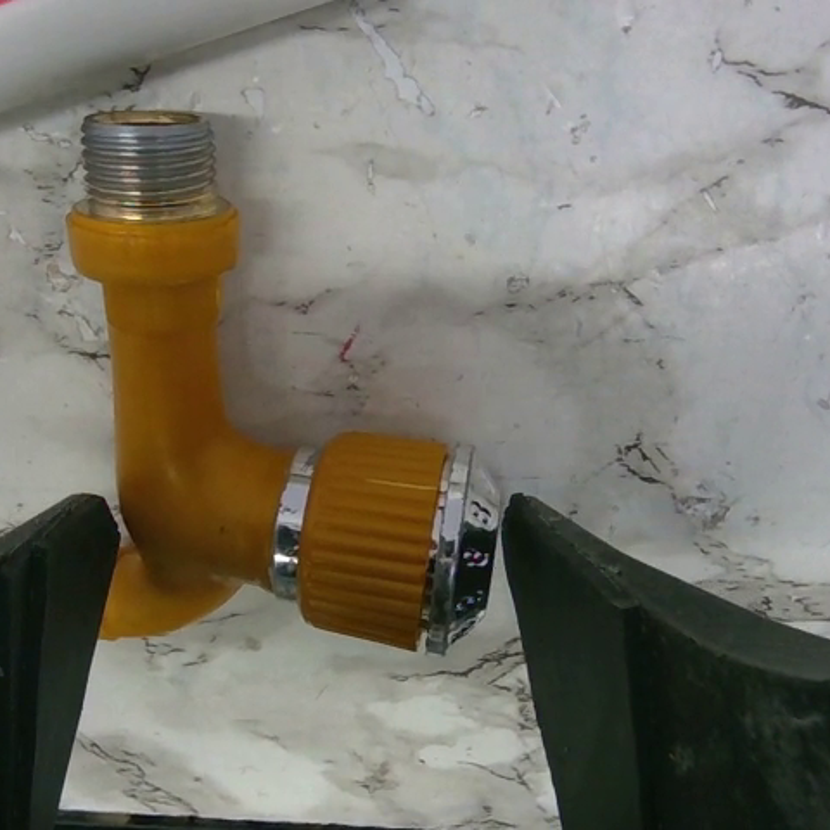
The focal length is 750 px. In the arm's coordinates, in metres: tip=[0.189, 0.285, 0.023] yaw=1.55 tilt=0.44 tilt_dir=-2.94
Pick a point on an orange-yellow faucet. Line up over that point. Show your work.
Orange-yellow faucet: pixel (351, 523)
Going straight down, the gripper lands at: (306, 514)
Error right in the picture ≈ 0.011 m
Error up in the picture ≈ 0.011 m
Picture right, in the arm's axes = (cos(yaw), sin(yaw)) = (cos(1.55), sin(1.55)) = (0.021, 1.000)
Picture up, in the arm's axes = (-sin(yaw), cos(yaw)) = (-1.000, 0.021)
Move = error right · picture right + error up · picture up = 0.011 · (0.021, 1.000) + 0.011 · (-1.000, 0.021) = (-0.011, 0.011) m
Goal = tip + move = (0.189, 0.285) + (-0.011, 0.011) = (0.178, 0.296) m
Distance to move = √((-0.011)² + 0.011²) = 0.016 m
Lined up before the move (within 0.02 m)? 0.016 < 0.02, so yes
